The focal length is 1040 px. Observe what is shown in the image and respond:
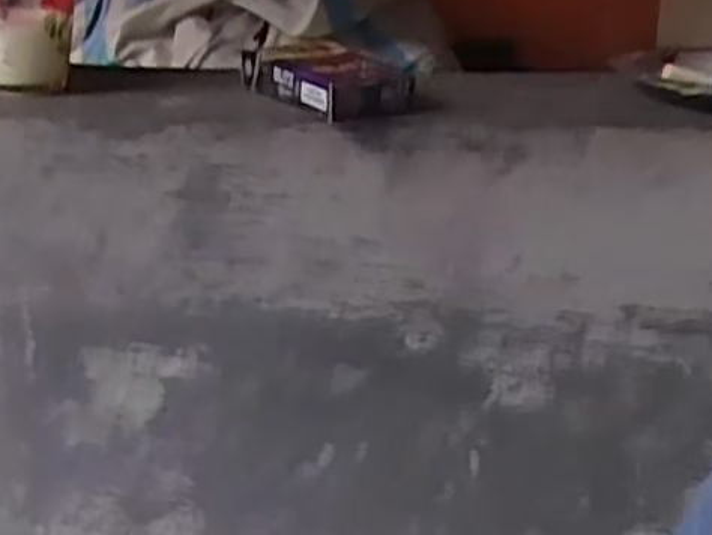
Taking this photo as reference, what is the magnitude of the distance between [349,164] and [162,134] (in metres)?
0.098

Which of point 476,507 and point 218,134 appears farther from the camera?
point 476,507

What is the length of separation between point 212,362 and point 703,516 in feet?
0.928

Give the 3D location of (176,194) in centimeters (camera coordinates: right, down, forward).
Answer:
(-9.4, -3.8, 54.5)

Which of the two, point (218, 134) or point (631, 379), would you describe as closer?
point (218, 134)

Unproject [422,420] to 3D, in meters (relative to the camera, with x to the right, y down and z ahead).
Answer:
(0.038, 0.087, 0.596)

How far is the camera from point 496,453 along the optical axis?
1.986ft

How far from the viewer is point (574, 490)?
615 mm

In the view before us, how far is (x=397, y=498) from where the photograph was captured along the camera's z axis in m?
0.617

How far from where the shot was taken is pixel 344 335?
57.5cm

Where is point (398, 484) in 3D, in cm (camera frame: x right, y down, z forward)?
(2.5, 12.8, 61.4)

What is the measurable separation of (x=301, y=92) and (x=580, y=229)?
162 mm

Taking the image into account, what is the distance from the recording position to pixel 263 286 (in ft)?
1.847

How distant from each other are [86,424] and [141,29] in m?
1.222

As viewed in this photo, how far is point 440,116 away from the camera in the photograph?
0.531 m

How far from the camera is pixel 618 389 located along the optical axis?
589mm

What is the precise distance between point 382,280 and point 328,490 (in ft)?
0.464

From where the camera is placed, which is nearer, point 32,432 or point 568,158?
point 568,158

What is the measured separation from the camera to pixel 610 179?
53.3 cm

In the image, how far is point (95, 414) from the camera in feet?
1.964

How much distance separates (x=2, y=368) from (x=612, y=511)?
1.196ft
